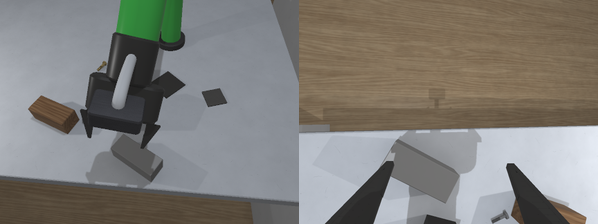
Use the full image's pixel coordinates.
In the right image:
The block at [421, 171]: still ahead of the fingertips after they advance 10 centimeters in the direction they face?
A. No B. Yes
A
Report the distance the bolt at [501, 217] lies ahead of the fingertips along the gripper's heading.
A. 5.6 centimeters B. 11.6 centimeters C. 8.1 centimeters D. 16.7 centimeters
A
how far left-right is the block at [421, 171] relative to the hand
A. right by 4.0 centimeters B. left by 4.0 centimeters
B
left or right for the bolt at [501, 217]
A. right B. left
A
